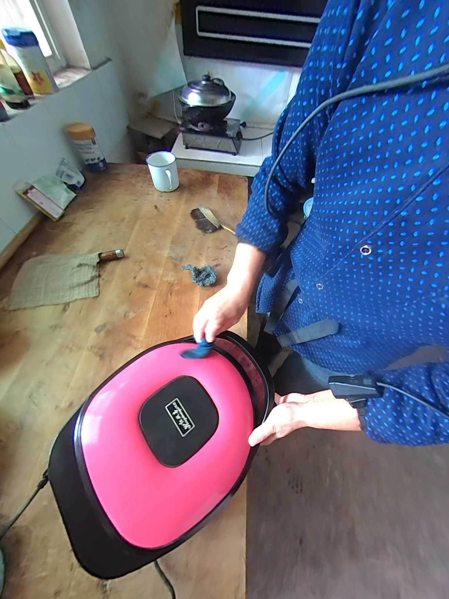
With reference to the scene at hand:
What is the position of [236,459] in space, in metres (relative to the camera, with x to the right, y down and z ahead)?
(0.024, 0.313, 0.390)

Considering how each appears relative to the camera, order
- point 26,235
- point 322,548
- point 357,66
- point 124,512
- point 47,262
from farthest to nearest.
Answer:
point 322,548 > point 26,235 > point 47,262 > point 124,512 > point 357,66

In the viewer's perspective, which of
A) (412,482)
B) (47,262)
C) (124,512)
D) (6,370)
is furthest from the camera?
(412,482)

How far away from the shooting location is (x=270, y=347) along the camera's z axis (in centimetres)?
106.5

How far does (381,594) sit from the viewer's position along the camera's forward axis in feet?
2.839

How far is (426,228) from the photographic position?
0.174m

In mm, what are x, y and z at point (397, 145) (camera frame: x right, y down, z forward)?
(152, -135, 176)

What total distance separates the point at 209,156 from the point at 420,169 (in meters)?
1.537

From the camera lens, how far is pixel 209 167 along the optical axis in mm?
1381

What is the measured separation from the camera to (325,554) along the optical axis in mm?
906

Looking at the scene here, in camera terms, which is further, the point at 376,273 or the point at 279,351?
the point at 279,351

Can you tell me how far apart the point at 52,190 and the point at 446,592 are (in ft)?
8.280

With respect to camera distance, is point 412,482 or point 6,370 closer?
point 6,370

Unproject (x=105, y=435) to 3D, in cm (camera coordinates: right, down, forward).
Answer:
(-21.6, 24.6, 36.3)

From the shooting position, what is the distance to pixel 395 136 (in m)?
0.175

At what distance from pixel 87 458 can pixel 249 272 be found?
1.458 ft

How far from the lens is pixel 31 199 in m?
0.789

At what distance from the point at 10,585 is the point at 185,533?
13.37 inches

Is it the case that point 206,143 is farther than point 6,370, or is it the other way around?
point 206,143

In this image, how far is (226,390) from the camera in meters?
0.452

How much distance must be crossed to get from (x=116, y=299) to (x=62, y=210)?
56.3 centimetres

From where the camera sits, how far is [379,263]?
221mm

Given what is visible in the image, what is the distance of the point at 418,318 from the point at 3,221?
1.187 m
